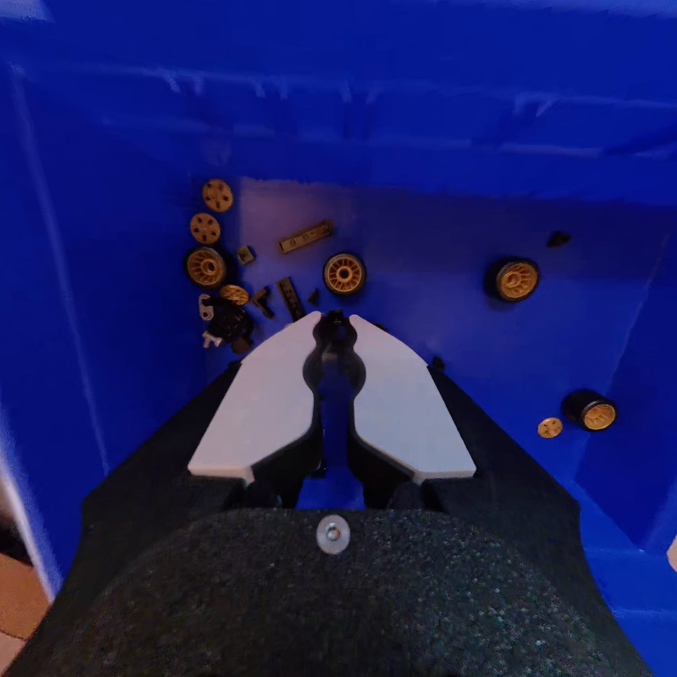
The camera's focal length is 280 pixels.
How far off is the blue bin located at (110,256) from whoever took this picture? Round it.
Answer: It's 11 centimetres away.
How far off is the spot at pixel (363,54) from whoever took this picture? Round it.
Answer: It's 6 centimetres away.
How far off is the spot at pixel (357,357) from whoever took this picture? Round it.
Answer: It's 10 centimetres away.
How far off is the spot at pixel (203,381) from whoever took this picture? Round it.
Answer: It's 18 centimetres away.
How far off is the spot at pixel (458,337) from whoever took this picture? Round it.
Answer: It's 17 centimetres away.
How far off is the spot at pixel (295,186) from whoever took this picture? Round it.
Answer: It's 15 centimetres away.
